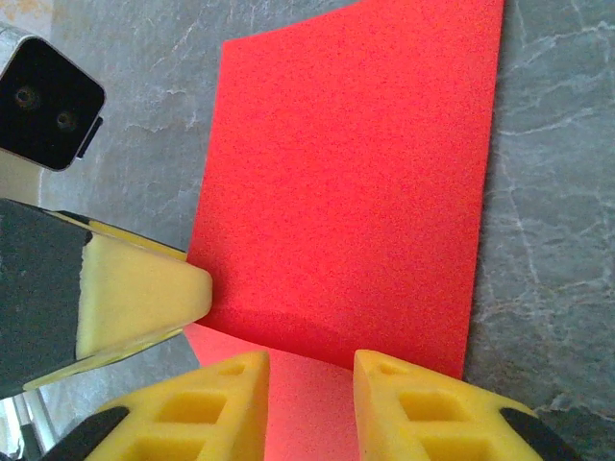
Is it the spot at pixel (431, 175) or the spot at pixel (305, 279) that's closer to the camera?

the spot at pixel (431, 175)

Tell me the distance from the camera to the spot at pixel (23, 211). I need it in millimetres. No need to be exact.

110 millimeters

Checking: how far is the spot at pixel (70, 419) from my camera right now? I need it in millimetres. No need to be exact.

313 millimeters

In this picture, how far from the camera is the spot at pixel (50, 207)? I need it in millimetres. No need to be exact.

404 millimeters

